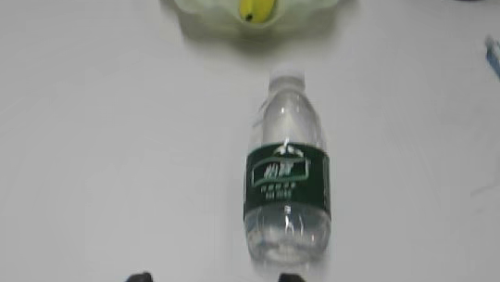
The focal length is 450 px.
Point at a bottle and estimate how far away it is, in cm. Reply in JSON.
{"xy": [287, 211], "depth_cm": 32.5}
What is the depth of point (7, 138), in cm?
41.9
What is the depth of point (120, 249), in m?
0.364
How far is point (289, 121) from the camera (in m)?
0.363
